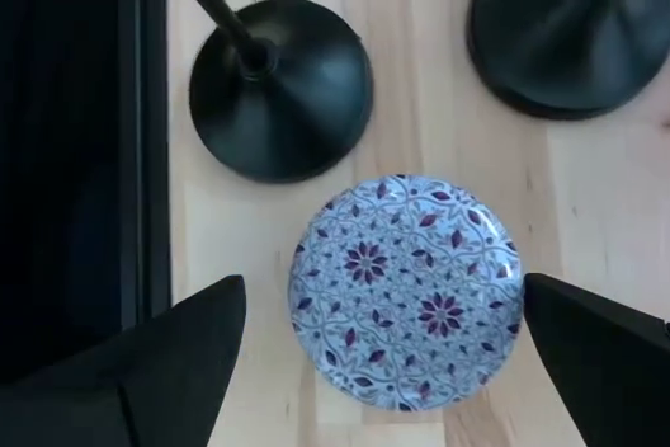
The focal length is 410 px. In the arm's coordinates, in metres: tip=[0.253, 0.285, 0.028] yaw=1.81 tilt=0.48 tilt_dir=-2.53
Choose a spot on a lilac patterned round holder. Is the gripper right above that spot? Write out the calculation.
Lilac patterned round holder: pixel (404, 292)
Where the gripper would land: (396, 297)
Offset right in the picture ≈ 0.002 m
Offset up in the picture ≈ 0.001 m
Picture right, in the arm's axes = (cos(yaw), sin(yaw)) = (cos(1.81), sin(1.81)) = (-0.237, 0.972)
Picture up, in the arm's axes = (-sin(yaw), cos(yaw)) = (-0.972, -0.237)
Move = offset right × picture right + offset up × picture up = 0.002 × (-0.237, 0.972) + 0.001 × (-0.972, -0.237) = (-0.001, 0.002) m
Target = tip + move = (0.253, 0.285) + (-0.001, 0.002) = (0.252, 0.287) m
Length of the move = √((-0.001)² + 0.002²) = 0.002 m
Lined up (within 0.02 m)? 0.002 < 0.02, so yes
